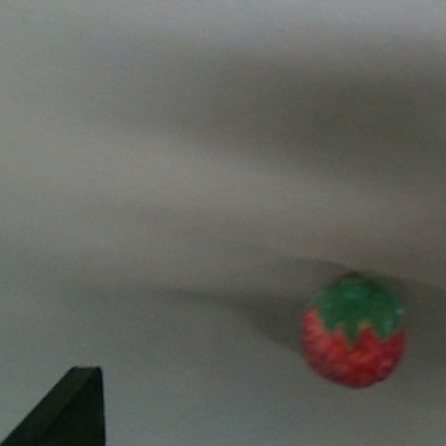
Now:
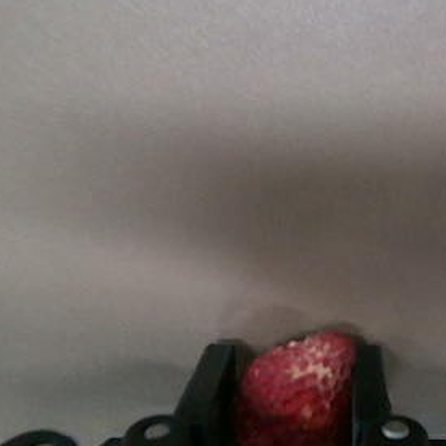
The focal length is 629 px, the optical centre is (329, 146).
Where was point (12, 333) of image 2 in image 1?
[127, 392]
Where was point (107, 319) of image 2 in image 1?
[196, 380]
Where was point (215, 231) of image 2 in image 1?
[272, 319]
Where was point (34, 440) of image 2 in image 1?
on the gripper
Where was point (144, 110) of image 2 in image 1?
[215, 239]
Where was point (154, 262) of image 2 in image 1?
[228, 341]
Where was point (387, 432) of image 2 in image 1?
on the gripper
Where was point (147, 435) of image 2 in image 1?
on the gripper
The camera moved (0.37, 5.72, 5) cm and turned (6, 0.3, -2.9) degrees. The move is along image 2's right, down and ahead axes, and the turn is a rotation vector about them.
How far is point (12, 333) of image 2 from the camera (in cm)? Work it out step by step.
Match in image 1: (127, 392)
Lens distortion: small
Corrected for the turn = (127, 392) rotated by (-6, -0.3, 2.9) degrees = (99, 461)
Disparity in y = 461 − 333 = 128 px
Pixels from centre = 461 − 146 = 315 px
Depth = (focal length × move down − pixels from centre × move ahead) / disparity = (629 × 5.72 − 315 × 5) / 128 = (3597.88 − 1575) / 128 = 2022.88 / 128 = 15.8 cm
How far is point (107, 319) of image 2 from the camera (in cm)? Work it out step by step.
Match in image 1: (196, 380)
Lens distortion: small
Corrected for the turn = (196, 380) rotated by (-6, -0.3, 2.9) degrees = (172, 451)
Disparity in y = 451 − 319 = 132 px
Pixels from centre = 451 − 146 = 305 px
Depth = (focal length × move down − pixels from centre × move ahead) / disparity = (629 × 5.72 − 305 × 5) / 132 = (3597.88 − 1525) / 132 = 2072.88 / 132 = 15.7 cm
